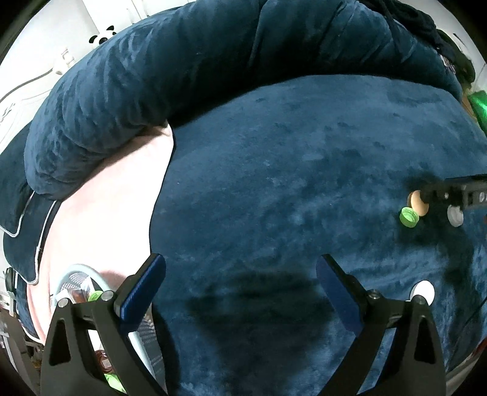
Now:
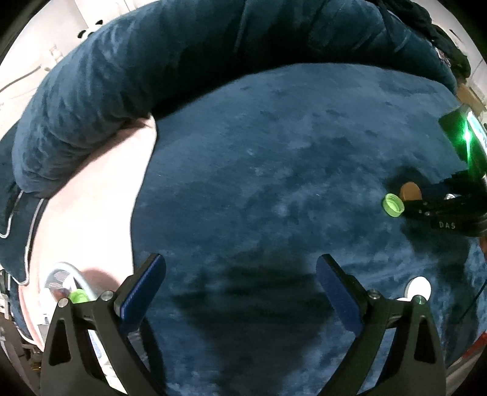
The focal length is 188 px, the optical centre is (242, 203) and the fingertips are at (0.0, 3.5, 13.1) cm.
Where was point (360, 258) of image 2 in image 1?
[369, 264]
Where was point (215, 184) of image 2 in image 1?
[234, 193]
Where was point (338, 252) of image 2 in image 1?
[348, 258]
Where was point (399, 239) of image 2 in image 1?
[405, 246]
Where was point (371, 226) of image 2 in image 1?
[379, 233]
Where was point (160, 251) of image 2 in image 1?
[180, 256]
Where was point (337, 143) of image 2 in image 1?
[348, 155]
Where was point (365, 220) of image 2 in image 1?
[374, 229]
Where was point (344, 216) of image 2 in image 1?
[354, 225]
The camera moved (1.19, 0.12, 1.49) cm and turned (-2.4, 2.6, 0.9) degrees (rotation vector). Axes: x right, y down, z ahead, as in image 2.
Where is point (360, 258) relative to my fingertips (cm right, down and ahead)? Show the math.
Same point in image 1: (369, 264)
Lens distortion: too large to triangulate
Depth by eye ~ 16.7 cm
Right of the camera ~ 12.7 cm
Down from the camera ~ 6.0 cm
Offset = (right, down, depth) - fingertips = (12.7, 6.0, 16.7) - (0.0, 3.5, 13.1) = (12.7, 2.5, 3.6) cm
Between the fingers? no
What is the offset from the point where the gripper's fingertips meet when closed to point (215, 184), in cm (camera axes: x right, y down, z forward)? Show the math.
Same point in image 1: (234, 193)
Lens distortion: small
Corrected for the turn = (234, 193) rotated by (2.4, -2.6, -0.9) degrees = (225, 185)
Parallax in x = 225 - 215 = 10 px
Pixels from centre = 225 - 242 = -17 px
Depth = (focal length * move right - pixels from centre * move ahead) / parallax = (188 * 1.19 - (-17) * 1.49) / 10 = (223.72 - (-25.33)) / 10 = 249.05 / 10 = 24.9 cm
Right of the camera = (x - centre x) * depth / focal length = (215 - 242) * 24.9 / 188 = -3.6 cm
Down from the camera = (y - centre y) * depth / focal length = (184 - 203) * 24.9 / 188 = -2.5 cm
Offset = (right, down, depth) - fingertips = (-3.6, -2.5, 24.9) - (0.0, 3.5, 13.1) = (-3.6, -6.0, 11.8) cm
Between the fingers? no
